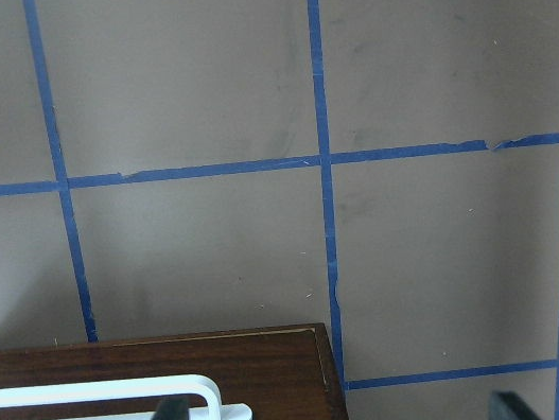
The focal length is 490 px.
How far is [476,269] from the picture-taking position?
492 mm

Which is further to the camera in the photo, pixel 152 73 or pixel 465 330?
pixel 465 330

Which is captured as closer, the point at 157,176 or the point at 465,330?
the point at 157,176

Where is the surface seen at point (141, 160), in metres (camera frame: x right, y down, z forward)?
(-0.128, -0.046, 0.464)

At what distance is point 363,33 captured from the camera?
1.460 ft

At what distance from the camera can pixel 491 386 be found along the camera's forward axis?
51.9 cm

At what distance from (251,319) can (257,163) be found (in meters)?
0.158

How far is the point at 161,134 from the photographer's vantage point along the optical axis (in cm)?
46.0

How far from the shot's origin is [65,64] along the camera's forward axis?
446 mm

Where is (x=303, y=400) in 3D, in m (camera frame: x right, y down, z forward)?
(0.018, 0.142, 0.362)

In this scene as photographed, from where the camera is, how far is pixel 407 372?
51.3 cm

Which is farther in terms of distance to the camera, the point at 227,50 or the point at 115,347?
the point at 115,347

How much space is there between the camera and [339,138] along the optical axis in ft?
1.521

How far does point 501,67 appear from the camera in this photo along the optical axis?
0.453 m

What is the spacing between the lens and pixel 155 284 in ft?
1.603

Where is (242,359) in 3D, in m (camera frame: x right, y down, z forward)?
(-0.033, 0.133, 0.436)

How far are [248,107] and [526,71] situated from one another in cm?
26.1

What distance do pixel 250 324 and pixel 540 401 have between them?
1.088ft

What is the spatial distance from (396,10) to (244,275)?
284 millimetres

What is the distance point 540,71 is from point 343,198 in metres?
0.218

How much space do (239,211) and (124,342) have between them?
6.76 inches
